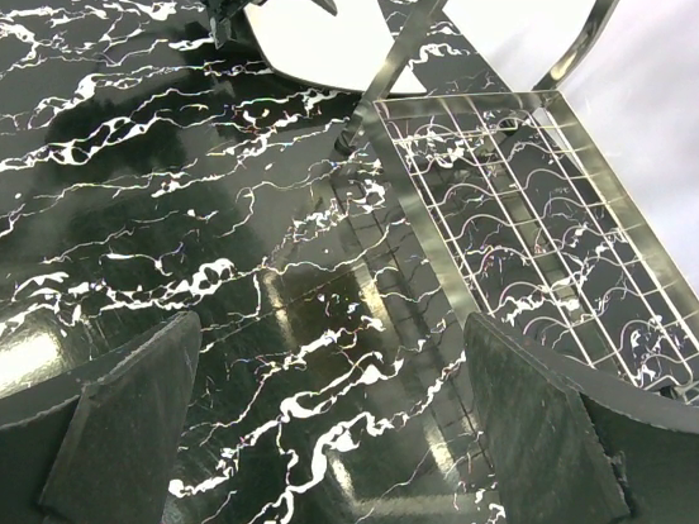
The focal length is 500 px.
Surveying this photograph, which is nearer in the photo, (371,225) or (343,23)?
(371,225)

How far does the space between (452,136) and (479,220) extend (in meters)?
0.121

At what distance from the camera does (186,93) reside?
1.606ft

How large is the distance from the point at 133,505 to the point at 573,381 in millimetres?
89

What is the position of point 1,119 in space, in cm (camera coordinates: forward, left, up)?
(40.4, 29.2, 12.0)

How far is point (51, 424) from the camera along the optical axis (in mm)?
71

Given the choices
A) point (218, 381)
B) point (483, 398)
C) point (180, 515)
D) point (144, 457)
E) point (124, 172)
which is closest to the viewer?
point (144, 457)

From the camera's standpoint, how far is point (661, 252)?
557mm

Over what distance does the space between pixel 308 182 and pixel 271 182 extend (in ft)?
0.125

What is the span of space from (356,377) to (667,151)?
0.468 meters

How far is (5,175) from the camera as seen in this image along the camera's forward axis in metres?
0.384

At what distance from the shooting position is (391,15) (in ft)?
2.240

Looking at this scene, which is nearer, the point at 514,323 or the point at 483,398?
the point at 483,398

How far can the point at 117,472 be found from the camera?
92 millimetres

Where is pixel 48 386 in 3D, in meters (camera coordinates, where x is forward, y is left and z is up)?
(0.089, 0.055, -0.023)

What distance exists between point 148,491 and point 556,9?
70.3 cm

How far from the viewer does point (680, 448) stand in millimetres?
57

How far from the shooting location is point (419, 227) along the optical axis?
0.448 metres

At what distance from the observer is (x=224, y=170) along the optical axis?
0.465 meters

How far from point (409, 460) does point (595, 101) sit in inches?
19.76

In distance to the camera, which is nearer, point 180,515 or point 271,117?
point 180,515

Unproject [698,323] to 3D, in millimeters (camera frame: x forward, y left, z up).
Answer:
(547, -382, -67)

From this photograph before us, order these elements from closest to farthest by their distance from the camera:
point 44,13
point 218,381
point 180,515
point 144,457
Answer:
point 144,457 < point 180,515 < point 218,381 < point 44,13
